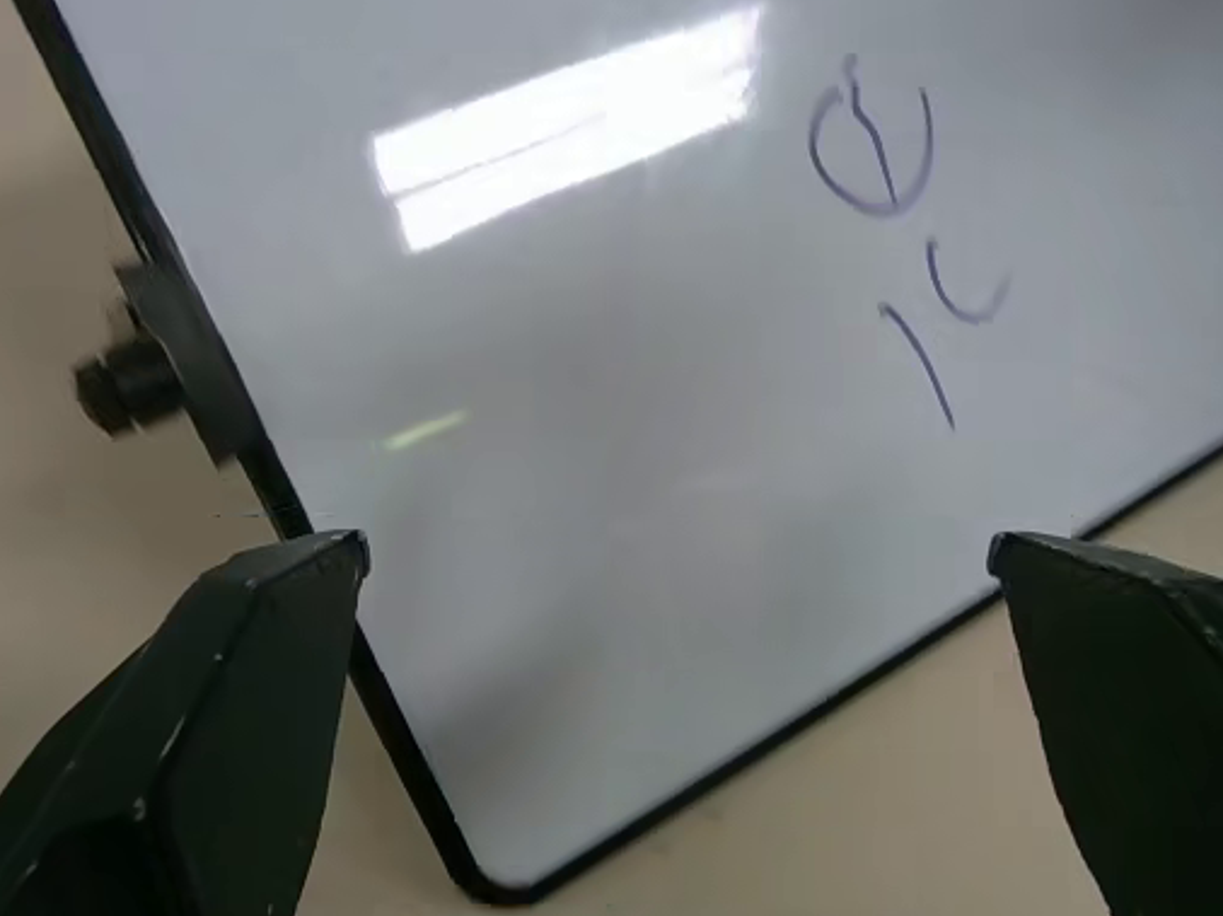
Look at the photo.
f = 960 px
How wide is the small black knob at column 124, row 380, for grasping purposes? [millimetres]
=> ~14 millimetres
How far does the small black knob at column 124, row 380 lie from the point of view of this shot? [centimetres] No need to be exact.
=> ~14 centimetres
